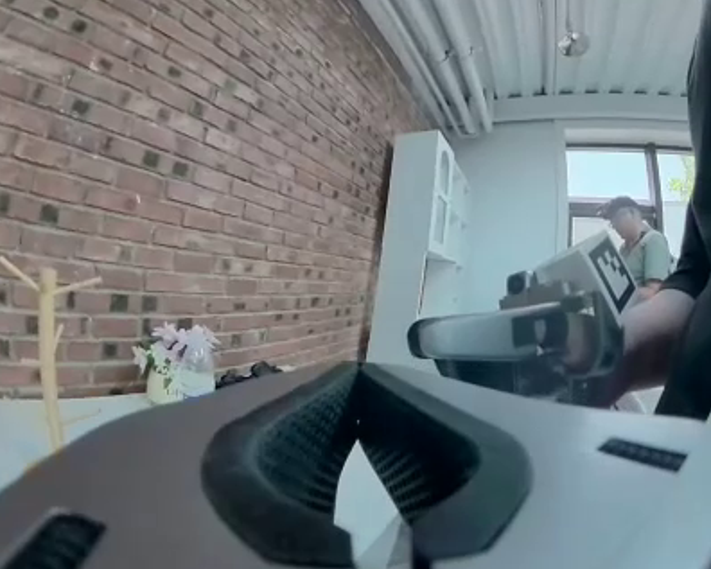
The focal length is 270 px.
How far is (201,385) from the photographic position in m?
0.486

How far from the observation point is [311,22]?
31.19 inches

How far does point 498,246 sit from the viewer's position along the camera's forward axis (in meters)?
2.169

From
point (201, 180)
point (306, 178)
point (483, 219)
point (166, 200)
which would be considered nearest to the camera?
point (166, 200)

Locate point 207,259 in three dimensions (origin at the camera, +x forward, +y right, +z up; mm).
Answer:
(713, -419, 61)

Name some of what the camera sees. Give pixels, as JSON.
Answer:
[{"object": "tree", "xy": [49, 338]}]

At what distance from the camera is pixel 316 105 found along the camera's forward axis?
93.1 cm

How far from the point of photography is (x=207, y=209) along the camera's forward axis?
0.680 m

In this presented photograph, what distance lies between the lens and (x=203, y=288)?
2.361 ft

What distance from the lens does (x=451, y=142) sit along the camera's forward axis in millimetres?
2338

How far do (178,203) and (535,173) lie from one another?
2.654 m

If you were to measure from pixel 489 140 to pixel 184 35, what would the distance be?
2.571 m

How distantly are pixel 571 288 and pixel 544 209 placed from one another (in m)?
2.445

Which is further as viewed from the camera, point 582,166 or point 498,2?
point 582,166

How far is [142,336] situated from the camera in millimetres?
593

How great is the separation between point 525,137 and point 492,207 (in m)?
0.794

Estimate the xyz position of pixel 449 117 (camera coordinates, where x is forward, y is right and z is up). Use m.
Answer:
(2.032, 0.849, 1.457)

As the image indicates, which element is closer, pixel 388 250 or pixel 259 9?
pixel 259 9
